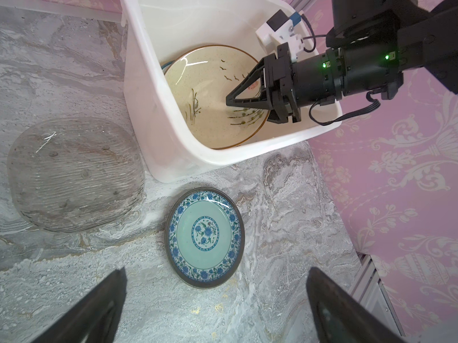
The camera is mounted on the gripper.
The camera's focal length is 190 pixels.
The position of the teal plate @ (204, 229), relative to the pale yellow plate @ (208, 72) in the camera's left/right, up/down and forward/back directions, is 0.007m left, 0.256m down and 0.006m forward.
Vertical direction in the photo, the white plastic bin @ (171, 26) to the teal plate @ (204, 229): down.
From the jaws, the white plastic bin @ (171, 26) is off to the left as seen in the photo.
